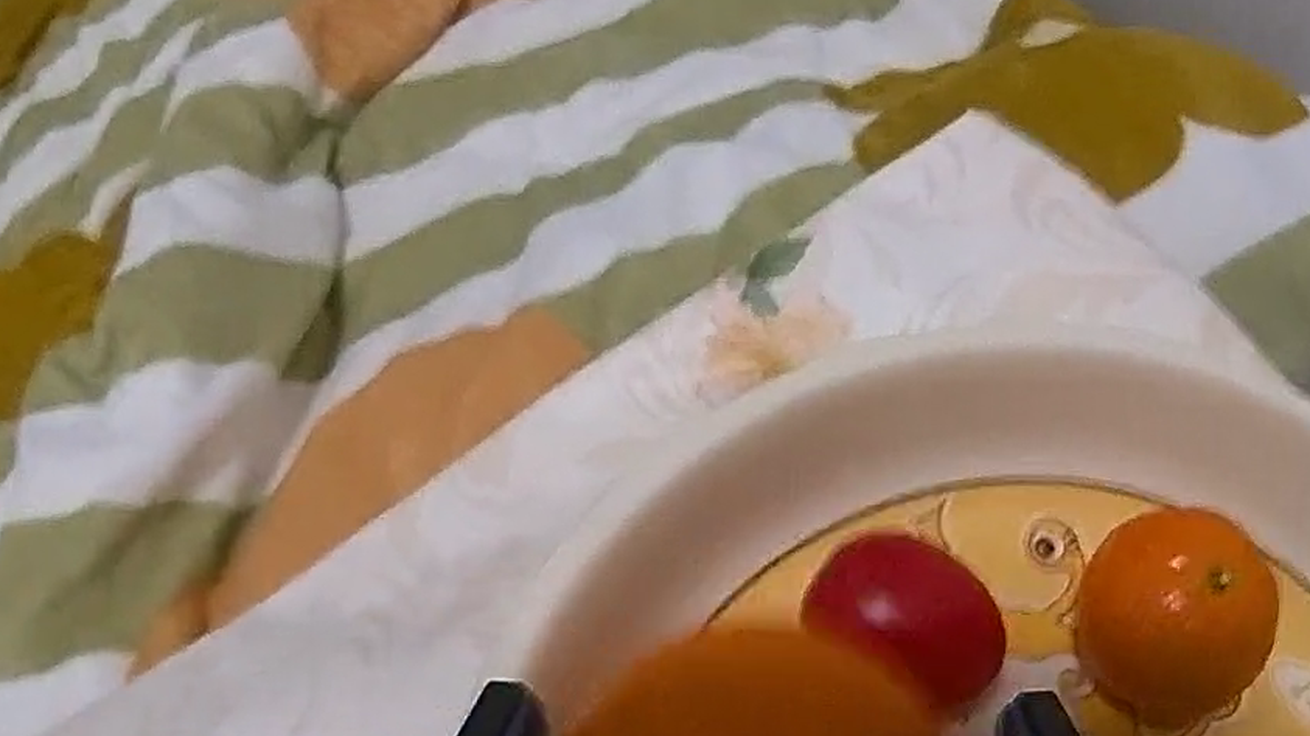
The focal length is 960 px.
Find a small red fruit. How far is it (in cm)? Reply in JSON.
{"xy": [898, 600], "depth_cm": 15.0}
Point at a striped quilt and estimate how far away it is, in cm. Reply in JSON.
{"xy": [156, 250], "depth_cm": 39.0}
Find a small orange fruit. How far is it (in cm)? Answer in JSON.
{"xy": [1183, 600], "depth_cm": 14.5}
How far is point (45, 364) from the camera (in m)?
0.375
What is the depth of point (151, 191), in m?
0.423
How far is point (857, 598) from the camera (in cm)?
15.0
